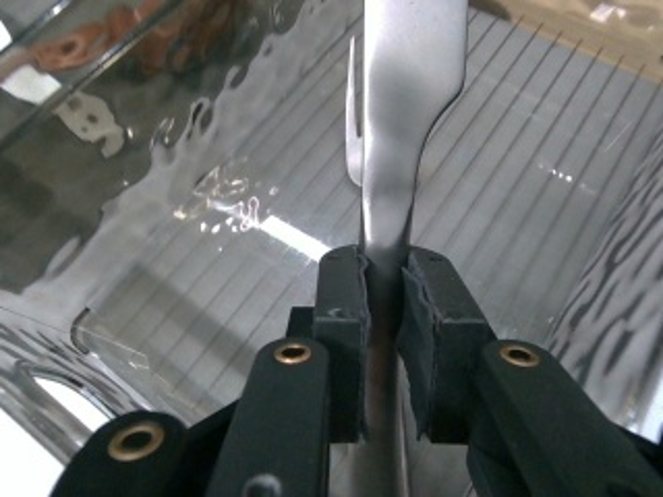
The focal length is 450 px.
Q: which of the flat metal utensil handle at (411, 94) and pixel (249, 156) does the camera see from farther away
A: Probably pixel (249, 156).
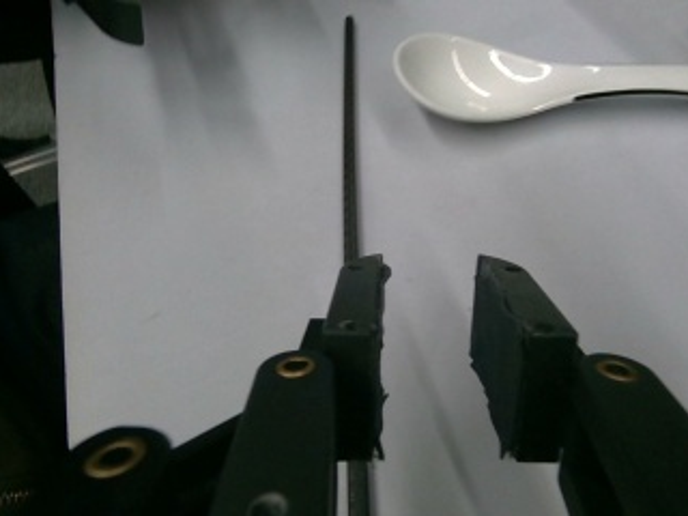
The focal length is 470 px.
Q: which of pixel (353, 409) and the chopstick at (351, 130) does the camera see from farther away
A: Probably the chopstick at (351, 130).
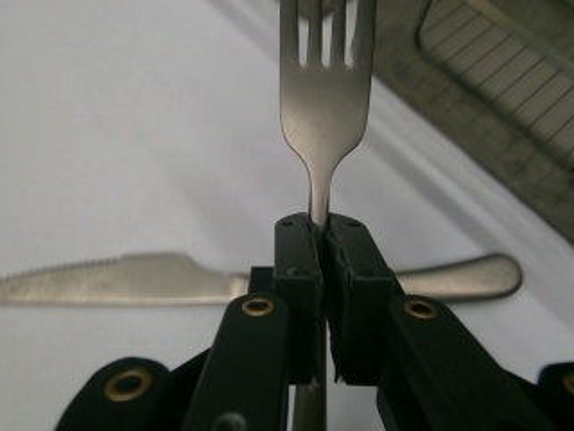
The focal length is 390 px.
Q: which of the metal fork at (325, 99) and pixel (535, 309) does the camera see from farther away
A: Probably pixel (535, 309).
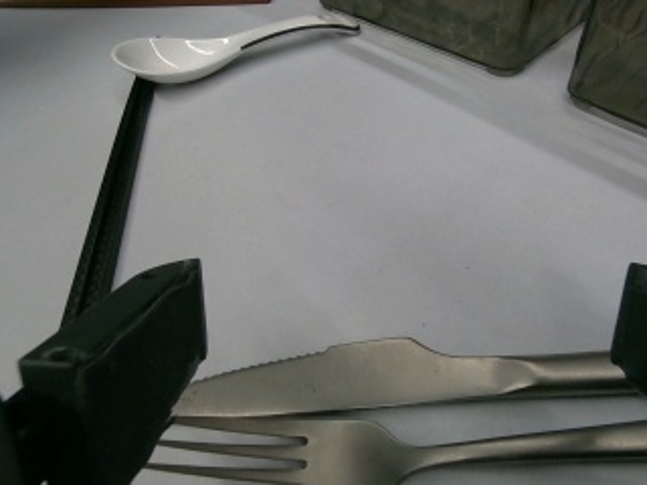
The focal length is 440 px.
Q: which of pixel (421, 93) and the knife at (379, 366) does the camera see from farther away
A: Probably pixel (421, 93).
